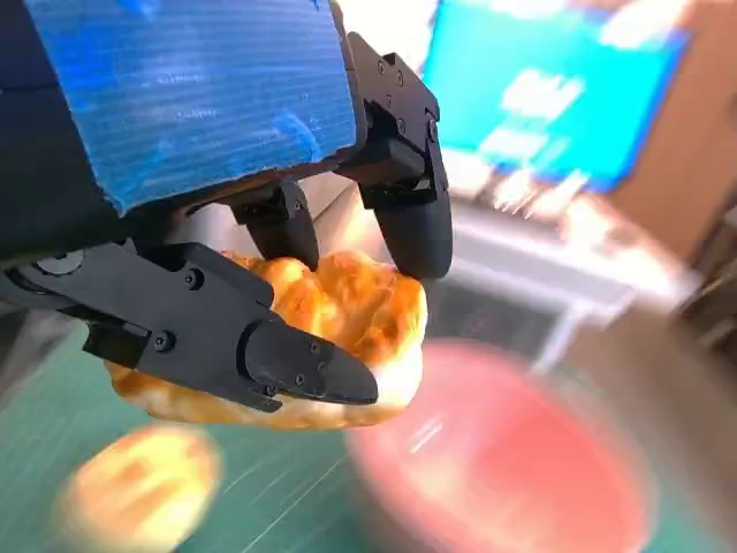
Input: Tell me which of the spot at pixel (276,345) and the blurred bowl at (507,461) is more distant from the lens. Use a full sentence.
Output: Out of the spot at pixel (276,345) and the blurred bowl at (507,461), the one further from the camera is the blurred bowl at (507,461).
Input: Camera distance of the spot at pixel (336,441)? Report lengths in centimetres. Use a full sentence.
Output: The spot at pixel (336,441) is at a depth of 38.8 cm.
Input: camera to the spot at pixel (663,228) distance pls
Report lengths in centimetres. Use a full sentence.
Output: The spot at pixel (663,228) lies at roughly 290.9 cm from the camera.
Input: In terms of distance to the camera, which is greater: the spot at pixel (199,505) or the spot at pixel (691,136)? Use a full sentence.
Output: Comparing the spot at pixel (199,505) with the spot at pixel (691,136), the object at greater depth is the spot at pixel (691,136).
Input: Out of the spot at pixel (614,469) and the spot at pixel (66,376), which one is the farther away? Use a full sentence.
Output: Of the spot at pixel (614,469) and the spot at pixel (66,376), the camera is farther from the spot at pixel (66,376).
